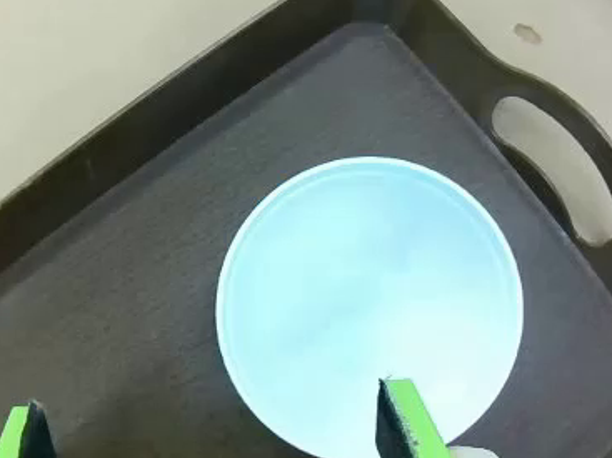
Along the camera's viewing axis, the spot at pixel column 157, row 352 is 26.9 centimeters out.
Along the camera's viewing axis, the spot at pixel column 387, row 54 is 29.7 centimeters out.
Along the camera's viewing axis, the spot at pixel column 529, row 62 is 29.9 centimeters out.
